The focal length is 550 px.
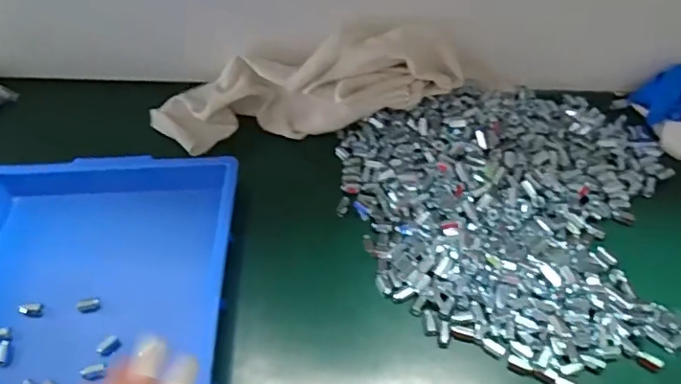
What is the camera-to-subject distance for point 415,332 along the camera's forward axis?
0.540 m

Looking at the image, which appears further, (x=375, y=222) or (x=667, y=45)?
(x=667, y=45)

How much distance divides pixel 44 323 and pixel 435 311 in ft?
1.306

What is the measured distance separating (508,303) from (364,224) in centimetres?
17.4

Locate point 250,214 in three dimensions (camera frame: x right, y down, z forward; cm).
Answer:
(-10.5, 2.6, 64.0)

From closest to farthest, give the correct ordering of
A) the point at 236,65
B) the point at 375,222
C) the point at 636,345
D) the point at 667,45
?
the point at 636,345
the point at 375,222
the point at 236,65
the point at 667,45

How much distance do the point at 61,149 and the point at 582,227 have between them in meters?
0.675

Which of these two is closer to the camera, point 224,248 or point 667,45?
point 224,248

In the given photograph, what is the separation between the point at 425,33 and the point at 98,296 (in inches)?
17.96

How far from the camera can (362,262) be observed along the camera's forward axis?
0.589 meters

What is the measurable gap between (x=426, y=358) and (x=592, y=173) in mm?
292

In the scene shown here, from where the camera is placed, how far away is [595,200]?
60.7cm

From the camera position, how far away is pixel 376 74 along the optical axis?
65.1cm

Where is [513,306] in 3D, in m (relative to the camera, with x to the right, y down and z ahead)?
(0.170, 0.113, 0.534)

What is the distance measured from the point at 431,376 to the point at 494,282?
114 millimetres

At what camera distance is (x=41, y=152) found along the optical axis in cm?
75.8

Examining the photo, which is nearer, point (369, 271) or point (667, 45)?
point (369, 271)

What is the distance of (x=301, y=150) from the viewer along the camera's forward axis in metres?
0.693

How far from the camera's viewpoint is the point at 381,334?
545 millimetres

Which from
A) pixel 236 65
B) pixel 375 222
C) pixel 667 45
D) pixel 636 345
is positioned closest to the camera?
pixel 636 345

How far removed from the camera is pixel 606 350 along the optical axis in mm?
511

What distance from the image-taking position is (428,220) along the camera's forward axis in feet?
1.949

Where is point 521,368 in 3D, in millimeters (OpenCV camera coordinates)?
(168, 163, 502)
